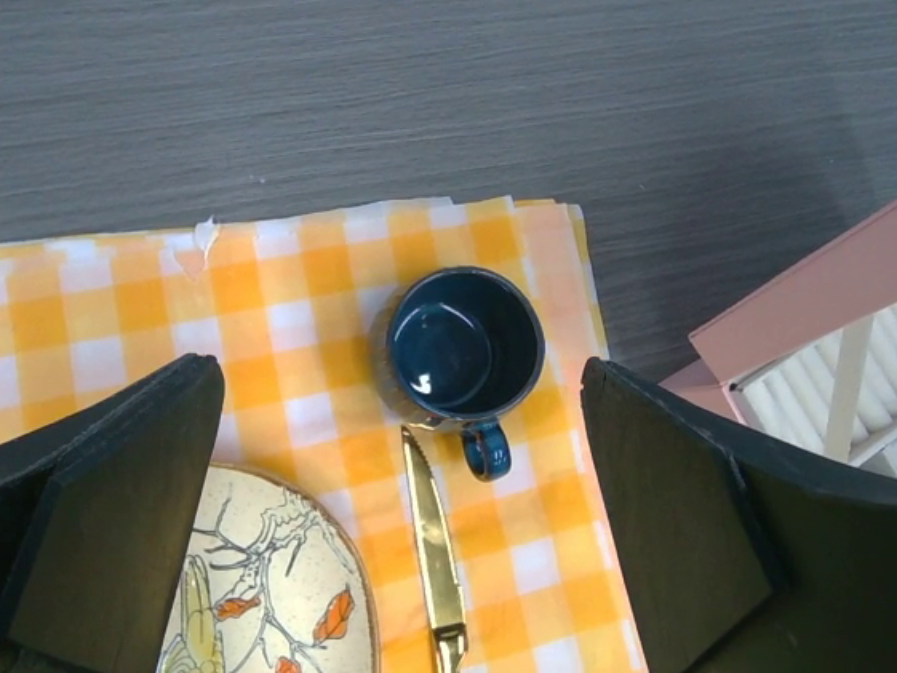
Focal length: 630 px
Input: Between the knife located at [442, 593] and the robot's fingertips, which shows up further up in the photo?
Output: the robot's fingertips
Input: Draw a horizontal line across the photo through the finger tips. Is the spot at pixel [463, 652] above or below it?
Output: below
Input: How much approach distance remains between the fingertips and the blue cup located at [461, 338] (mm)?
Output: about 124 millimetres
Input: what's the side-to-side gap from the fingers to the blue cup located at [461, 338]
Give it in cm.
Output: right 3.1 centimetres
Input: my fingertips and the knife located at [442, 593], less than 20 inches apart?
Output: yes
